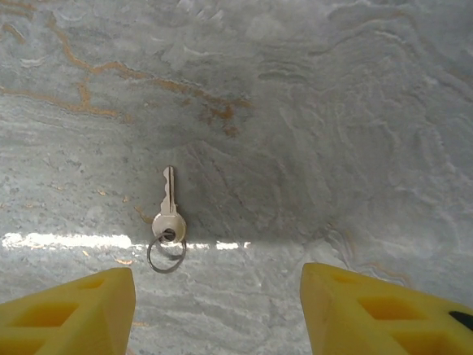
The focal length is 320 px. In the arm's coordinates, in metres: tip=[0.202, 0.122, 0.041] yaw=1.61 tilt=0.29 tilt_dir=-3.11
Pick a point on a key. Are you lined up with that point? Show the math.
Key: at (167, 208)
Spot straight below the gripper: (217, 238)
Error right in the picture ≈ -0.020 m
Error up in the picture ≈ 0.012 m
Picture right, in the arm's axes = (cos(yaw), sin(yaw)) = (cos(1.61), sin(1.61)) = (-0.039, 0.999)
Picture up, in the arm's axes = (-sin(yaw), cos(yaw)) = (-0.999, -0.039)
Move = error right × picture right + error up × picture up = -0.020 × (-0.039, 0.999) + 0.012 × (-0.999, -0.039) = (-0.011, -0.020) m
Target = tip + move = (0.202, 0.122) + (-0.011, -0.020) = (0.191, 0.102) m
Distance to move = √((-0.011)² + (-0.020)²) = 0.023 m
Lined up (within 0.02 m)? 0.023 ≥ 0.02, so no
